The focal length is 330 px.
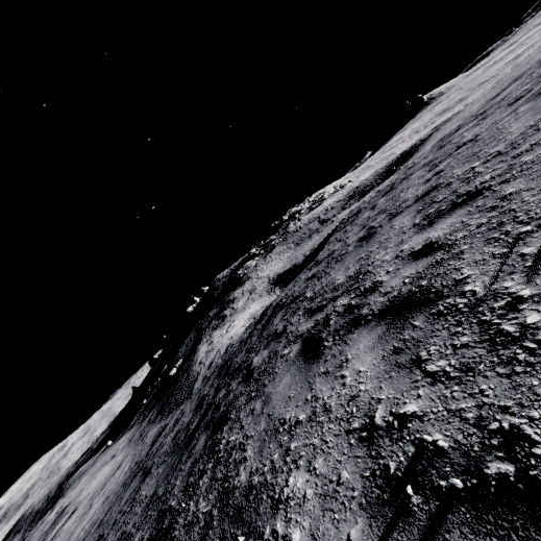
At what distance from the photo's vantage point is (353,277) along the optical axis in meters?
5.94

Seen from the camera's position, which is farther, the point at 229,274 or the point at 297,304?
the point at 229,274

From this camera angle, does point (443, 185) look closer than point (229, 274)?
Yes

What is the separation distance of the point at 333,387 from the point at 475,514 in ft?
6.07

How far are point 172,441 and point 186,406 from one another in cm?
355

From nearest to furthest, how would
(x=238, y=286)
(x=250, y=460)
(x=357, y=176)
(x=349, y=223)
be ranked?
(x=250, y=460) < (x=349, y=223) < (x=238, y=286) < (x=357, y=176)

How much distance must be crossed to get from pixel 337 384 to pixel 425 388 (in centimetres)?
110

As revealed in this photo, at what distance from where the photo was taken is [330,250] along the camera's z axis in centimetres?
1087

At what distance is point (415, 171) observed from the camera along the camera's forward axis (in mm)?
10609

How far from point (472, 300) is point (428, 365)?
2.12 feet

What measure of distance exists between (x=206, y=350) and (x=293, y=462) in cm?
1783

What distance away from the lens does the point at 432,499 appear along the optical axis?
156 cm

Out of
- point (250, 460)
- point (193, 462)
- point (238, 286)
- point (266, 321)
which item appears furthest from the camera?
point (238, 286)

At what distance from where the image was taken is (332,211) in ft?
104

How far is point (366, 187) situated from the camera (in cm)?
2830

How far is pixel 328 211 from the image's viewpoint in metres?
32.7

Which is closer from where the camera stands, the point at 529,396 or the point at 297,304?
the point at 529,396

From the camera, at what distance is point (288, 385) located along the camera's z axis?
4.21 metres

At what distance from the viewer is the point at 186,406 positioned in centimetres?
1227

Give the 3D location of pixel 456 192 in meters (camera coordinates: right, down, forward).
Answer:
(2.67, -1.13, 5.01)

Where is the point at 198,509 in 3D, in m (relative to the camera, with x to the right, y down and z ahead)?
(-0.81, 2.67, 3.63)

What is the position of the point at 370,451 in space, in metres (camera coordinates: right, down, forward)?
(0.62, 1.14, 2.11)

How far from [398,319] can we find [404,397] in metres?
1.13
